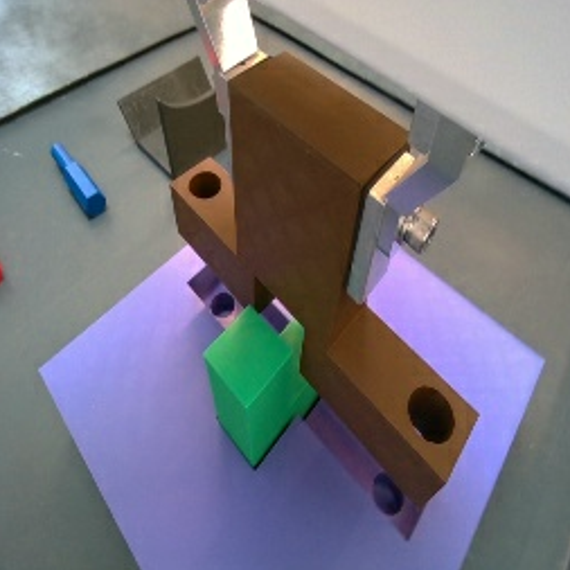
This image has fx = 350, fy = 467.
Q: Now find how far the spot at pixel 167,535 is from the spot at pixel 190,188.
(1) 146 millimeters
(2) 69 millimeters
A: (1) 146 millimeters
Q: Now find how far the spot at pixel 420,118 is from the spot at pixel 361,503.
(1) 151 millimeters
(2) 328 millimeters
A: (1) 151 millimeters
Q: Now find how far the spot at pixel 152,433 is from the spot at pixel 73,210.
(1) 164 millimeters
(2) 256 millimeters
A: (2) 256 millimeters
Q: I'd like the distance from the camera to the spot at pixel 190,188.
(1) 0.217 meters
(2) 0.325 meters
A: (1) 0.217 meters
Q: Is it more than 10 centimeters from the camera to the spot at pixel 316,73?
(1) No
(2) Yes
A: (2) Yes
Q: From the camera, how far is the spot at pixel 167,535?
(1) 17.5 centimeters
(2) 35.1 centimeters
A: (1) 17.5 centimeters
